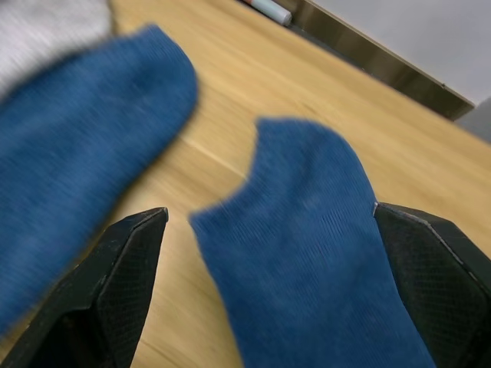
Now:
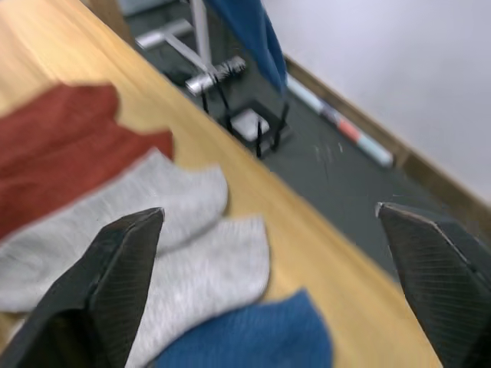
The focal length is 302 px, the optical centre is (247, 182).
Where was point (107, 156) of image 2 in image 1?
out of view
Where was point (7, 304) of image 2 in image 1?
out of view
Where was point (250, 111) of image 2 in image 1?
out of view
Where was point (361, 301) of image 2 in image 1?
[232, 44]
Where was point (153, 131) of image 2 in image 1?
out of view
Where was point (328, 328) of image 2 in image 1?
[200, 75]
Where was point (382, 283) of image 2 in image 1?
[252, 24]
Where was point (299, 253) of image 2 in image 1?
[158, 16]
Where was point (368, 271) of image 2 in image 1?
[237, 17]
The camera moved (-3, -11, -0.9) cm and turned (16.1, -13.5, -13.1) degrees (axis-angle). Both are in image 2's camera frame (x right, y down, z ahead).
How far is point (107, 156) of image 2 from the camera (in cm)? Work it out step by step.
In image 1: out of view, so can't triangulate
Depth by eye ≈ 28.9 cm
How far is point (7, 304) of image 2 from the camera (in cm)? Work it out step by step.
In image 1: out of view, so can't triangulate
Depth by eye ≈ 21.5 cm
